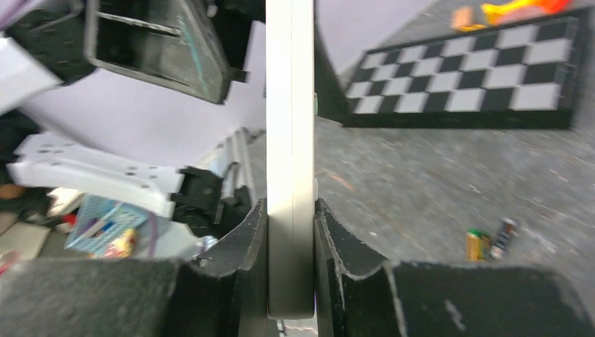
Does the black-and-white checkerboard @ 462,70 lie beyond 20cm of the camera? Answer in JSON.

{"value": true}

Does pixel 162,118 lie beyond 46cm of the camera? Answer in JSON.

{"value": true}

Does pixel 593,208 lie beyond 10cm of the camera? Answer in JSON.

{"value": true}

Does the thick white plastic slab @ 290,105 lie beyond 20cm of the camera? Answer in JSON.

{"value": false}

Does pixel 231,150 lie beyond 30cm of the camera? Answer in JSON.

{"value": true}

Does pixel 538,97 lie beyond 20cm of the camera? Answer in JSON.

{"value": true}

